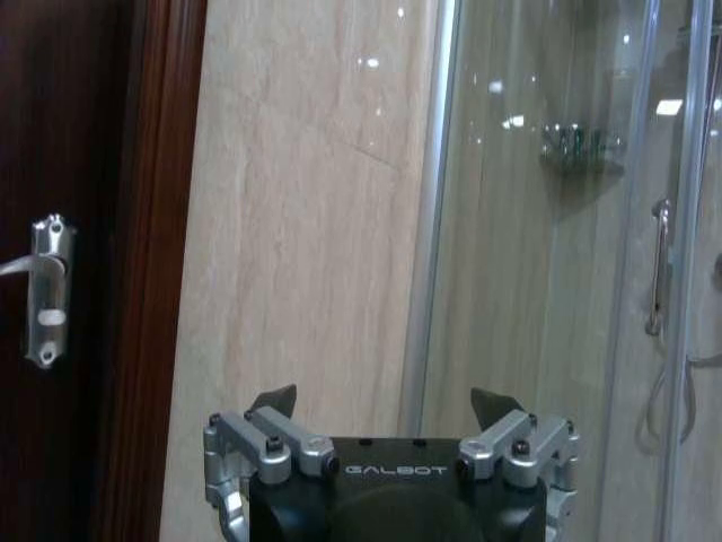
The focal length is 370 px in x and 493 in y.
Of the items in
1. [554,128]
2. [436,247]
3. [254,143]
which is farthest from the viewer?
[436,247]

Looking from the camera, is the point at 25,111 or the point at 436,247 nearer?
the point at 25,111

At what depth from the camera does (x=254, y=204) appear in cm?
57.1

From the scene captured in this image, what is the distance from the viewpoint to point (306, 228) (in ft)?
2.086

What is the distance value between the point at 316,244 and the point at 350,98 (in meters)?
0.218

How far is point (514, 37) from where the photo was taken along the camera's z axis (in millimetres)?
767

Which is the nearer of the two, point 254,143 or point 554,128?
point 254,143

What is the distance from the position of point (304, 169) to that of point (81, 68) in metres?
0.318

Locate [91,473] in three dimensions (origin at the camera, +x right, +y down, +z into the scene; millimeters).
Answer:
(-354, 194, 475)

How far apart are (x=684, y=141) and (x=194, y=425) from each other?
0.796m

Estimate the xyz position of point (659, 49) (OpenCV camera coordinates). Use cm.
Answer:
(46.5, -26.6, 58.1)

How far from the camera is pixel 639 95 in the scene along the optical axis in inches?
23.44

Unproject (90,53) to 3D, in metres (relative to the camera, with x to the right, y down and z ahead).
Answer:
(-0.376, -0.226, 0.505)

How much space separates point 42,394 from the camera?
483 mm

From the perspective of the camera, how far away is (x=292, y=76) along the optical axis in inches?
23.93

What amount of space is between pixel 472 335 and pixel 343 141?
386 millimetres

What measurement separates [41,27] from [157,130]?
178mm

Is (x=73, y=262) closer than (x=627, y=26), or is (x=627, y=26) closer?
(x=73, y=262)

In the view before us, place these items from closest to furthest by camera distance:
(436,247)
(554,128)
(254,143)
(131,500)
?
1. (131,500)
2. (254,143)
3. (554,128)
4. (436,247)

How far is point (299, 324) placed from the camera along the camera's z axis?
63.2cm

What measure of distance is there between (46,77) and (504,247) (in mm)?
752

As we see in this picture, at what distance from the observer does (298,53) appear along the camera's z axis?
0.613 metres

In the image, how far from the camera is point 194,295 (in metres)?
0.518
